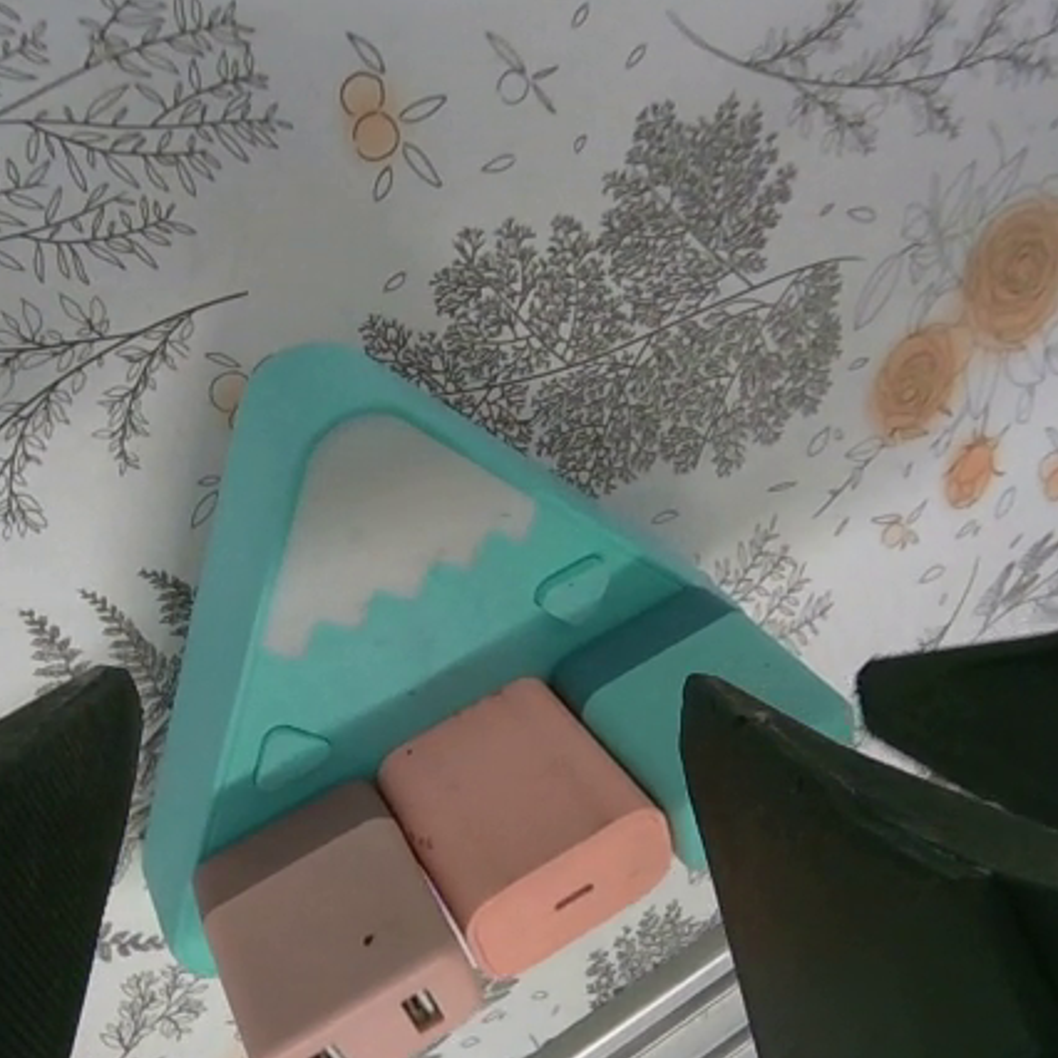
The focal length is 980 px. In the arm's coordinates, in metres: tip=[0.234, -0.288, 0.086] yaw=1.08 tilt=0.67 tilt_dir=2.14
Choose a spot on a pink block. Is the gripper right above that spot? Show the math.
Pink block: at (532, 833)
Where the gripper would land: (344, 621)
Offset right in the image ~ 0.027 m
Offset up in the image ~ -0.036 m
Image right, in the arm's axes = (cos(yaw), sin(yaw)) = (cos(1.08), sin(1.08)) = (0.471, 0.882)
Image up, in the arm's axes = (-sin(yaw), cos(yaw)) = (-0.882, 0.471)
Move = offset right * image right + offset up * image up = 0.027 * (0.471, 0.882) + (-0.036) * (-0.882, 0.471) = (0.044, 0.007) m
Goal = tip + move = (0.234, -0.288) + (0.044, 0.007) = (0.278, -0.281) m
Length of the move = sqrt(0.044**2 + 0.007**2) = 0.045 m
Lined up (within 0.02 m)? 0.045 >= 0.02, so no
